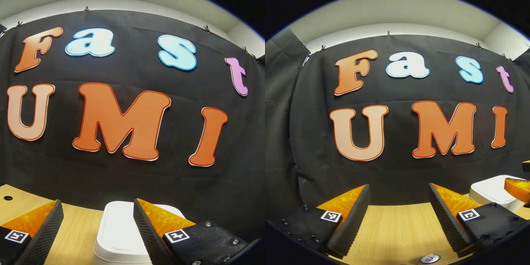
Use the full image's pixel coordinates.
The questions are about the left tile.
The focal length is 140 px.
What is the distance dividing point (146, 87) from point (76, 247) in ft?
2.59

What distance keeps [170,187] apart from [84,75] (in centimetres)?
67.0

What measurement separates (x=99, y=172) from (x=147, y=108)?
35.4 centimetres

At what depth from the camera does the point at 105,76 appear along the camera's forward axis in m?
0.51

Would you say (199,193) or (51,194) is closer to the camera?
(51,194)

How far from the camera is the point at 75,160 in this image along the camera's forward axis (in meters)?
0.54

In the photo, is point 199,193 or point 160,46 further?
point 199,193

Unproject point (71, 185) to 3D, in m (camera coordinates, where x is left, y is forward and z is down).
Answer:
(0.273, 0.557, 0.282)

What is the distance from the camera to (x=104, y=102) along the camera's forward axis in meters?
0.50

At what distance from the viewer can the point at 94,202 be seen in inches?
23.00

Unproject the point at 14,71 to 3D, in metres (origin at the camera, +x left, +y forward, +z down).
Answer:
(0.560, 0.457, -0.378)

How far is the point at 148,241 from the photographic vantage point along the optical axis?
7.8 cm

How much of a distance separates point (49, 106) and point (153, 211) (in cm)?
56.2

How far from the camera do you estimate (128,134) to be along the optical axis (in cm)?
53.8

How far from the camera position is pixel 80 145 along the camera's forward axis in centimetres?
52.2

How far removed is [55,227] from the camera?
0.283 feet

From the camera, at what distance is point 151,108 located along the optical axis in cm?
52.9

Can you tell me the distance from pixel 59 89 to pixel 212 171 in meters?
0.83

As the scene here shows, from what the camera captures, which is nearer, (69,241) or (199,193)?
(69,241)

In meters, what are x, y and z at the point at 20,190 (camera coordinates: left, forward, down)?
(0.613, 0.536, 0.380)
